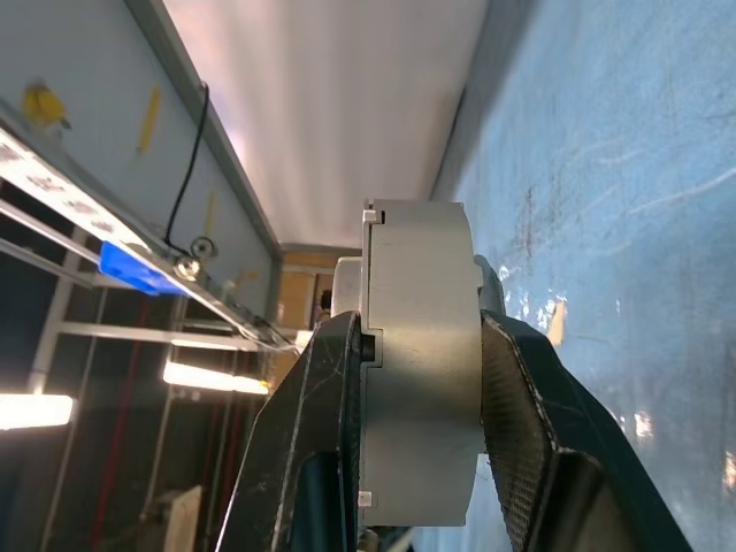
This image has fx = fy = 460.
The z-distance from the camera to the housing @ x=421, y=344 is 8.9 cm.
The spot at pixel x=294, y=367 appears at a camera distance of 7.4 cm.
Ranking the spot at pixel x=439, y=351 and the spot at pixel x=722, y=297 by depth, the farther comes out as the spot at pixel x=722, y=297.
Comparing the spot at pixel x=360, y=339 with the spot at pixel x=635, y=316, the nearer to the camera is the spot at pixel x=360, y=339.
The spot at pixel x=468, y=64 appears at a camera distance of 76.2 cm.
